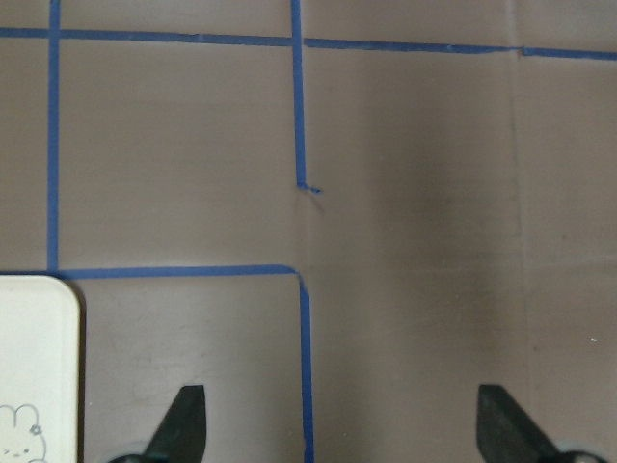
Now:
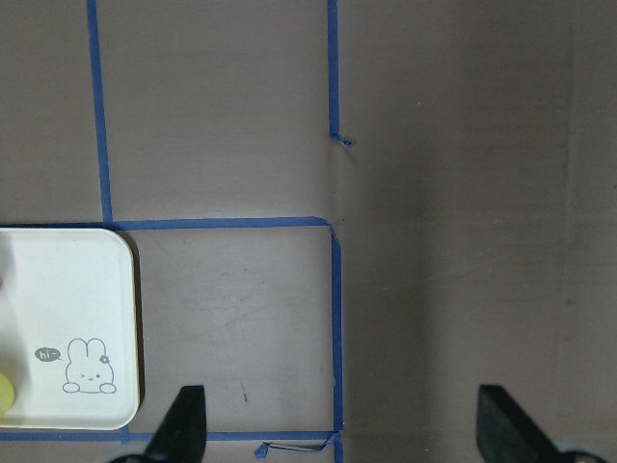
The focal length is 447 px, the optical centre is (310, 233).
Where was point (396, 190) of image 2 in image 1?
[364, 237]
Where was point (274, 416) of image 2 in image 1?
out of view
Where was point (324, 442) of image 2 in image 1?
out of view
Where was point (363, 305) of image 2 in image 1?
[333, 358]
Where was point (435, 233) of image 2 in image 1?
[403, 281]
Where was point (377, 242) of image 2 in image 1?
[346, 290]
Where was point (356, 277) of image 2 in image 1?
[325, 327]
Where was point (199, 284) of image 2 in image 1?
[153, 338]
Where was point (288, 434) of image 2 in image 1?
out of view
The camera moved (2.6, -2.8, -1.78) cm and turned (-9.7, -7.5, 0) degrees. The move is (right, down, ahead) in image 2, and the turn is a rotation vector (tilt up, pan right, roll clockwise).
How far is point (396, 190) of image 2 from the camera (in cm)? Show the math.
In image 1: (364, 237)
Lens distortion: small
With the camera's turn undone = (364, 237) rotated by (9.7, 7.5, 0) degrees = (426, 160)
Disparity in x = 426 − 396 = 30 px
Pixels from centre = 426 − 310 = 116 px
Depth = (focal length × move right − pixels from centre × move ahead) ÷ disparity = (447 × 2.6 − 116 × (-1.78)) ÷ 30 = (1162.2 − (-206.48)) ÷ 30 = 1368.68 ÷ 30 = 45.6 cm
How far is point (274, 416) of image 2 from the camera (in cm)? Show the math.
In image 1: out of view, so can't triangulate
Depth ≈ 49.5 cm
